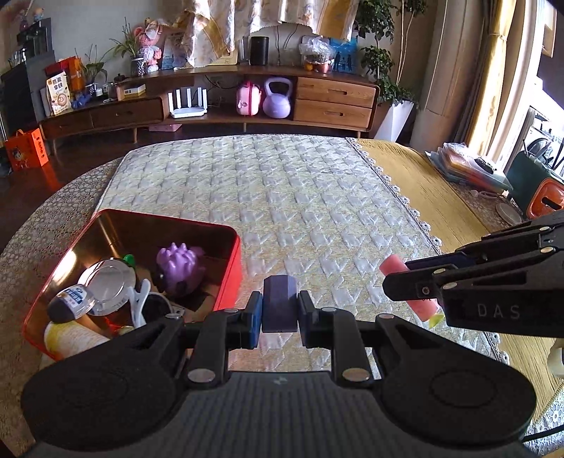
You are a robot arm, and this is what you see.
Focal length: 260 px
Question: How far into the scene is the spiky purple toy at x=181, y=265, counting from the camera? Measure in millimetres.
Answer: 232 millimetres.

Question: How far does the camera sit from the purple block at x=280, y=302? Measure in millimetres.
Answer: 147 millimetres.

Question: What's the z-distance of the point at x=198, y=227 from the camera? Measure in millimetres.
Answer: 260 millimetres.

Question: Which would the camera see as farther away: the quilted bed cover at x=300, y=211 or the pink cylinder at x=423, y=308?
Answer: The quilted bed cover.

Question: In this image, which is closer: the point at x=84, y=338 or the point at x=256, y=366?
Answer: The point at x=84, y=338.

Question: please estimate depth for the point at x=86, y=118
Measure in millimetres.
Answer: 1353 millimetres.

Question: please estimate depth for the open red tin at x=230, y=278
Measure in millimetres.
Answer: 228 millimetres.

